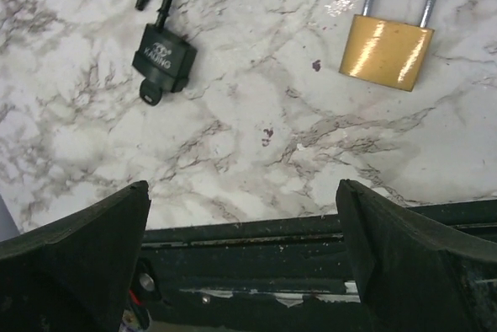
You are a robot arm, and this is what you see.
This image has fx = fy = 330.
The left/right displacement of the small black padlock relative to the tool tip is 0.082 m to the left.
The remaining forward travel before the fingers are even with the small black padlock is 0.187 m.
